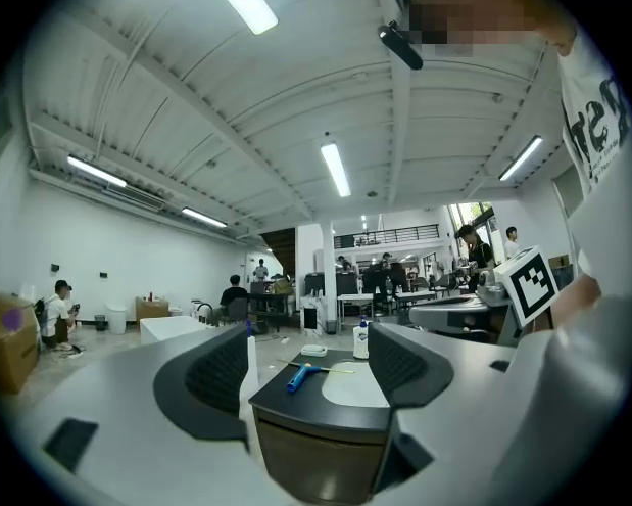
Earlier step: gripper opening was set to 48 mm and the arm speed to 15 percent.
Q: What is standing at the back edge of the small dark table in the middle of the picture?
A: A white bottle
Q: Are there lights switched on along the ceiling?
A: Yes, several are on.
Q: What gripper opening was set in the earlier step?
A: The gripper opening was set to 48 mm.
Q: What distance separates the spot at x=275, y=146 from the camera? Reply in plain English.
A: 196 cm or so.
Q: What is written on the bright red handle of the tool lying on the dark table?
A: The handle of the tool on the dark table is blue, not red, and no writing can be made out on it.
